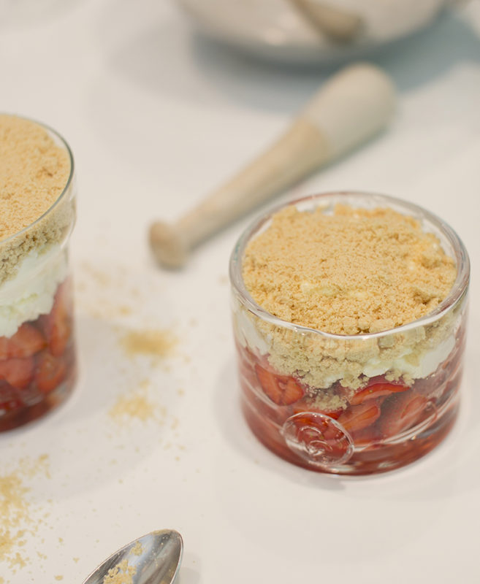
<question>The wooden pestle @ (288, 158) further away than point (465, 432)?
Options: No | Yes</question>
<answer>Yes</answer>
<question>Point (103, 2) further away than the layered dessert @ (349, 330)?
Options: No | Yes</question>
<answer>Yes</answer>
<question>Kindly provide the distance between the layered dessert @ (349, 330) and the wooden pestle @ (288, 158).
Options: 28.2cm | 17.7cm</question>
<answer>17.7cm</answer>
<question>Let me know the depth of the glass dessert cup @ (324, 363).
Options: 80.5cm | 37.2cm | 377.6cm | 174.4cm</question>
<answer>37.2cm</answer>
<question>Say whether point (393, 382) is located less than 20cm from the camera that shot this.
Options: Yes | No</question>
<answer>No</answer>
